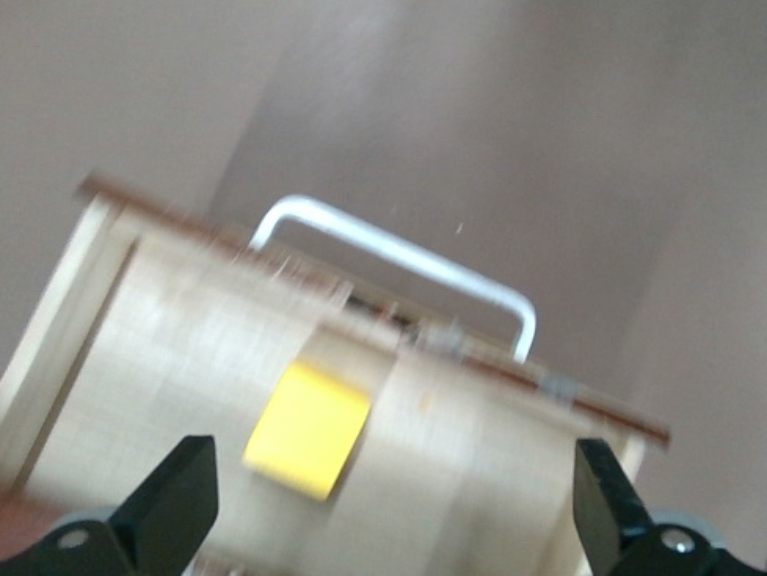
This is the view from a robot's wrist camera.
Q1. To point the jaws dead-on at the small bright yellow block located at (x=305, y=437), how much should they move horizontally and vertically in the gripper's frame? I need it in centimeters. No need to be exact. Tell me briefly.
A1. Shift 6 cm left and 5 cm down.

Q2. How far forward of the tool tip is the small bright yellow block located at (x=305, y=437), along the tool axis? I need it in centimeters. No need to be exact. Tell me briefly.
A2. Close to 14 cm.

